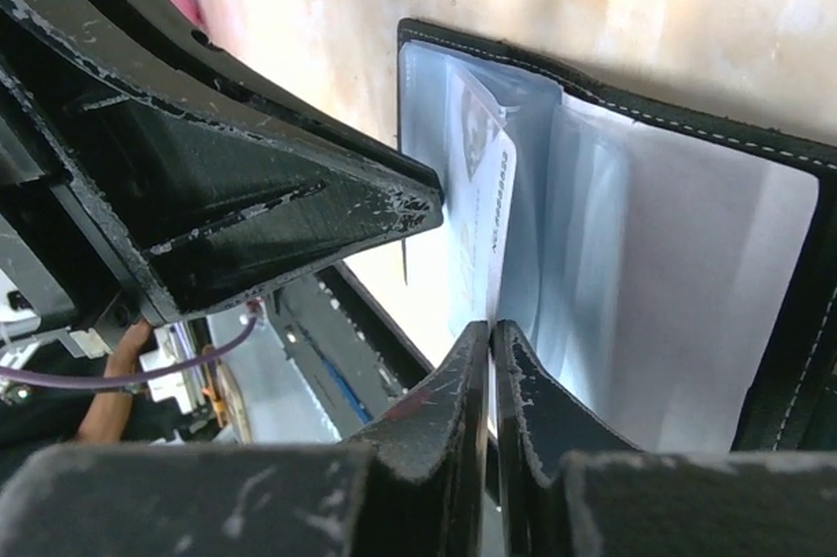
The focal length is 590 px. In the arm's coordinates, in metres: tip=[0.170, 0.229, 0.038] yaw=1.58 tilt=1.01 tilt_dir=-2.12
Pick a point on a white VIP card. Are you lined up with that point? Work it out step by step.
White VIP card: pixel (485, 212)
Spot straight below the gripper: (554, 307)
Gap right in the image ≈ -0.013 m
Gap up in the image ≈ 0.026 m
Image right, in the arm's axes = (cos(yaw), sin(yaw)) = (cos(1.58), sin(1.58)) = (-0.009, 1.000)
Image up, in the arm's axes = (-sin(yaw), cos(yaw)) = (-1.000, -0.009)
Move = gap right · image right + gap up · image up = -0.013 · (-0.009, 1.000) + 0.026 · (-1.000, -0.009) = (-0.026, -0.013) m
Goal = tip + move = (0.170, 0.229) + (-0.026, -0.013) = (0.144, 0.216) m
Length of the move = √((-0.026)² + (-0.013)²) = 0.029 m
Lined up (within 0.02 m)? 0.029 ≥ 0.02, so no
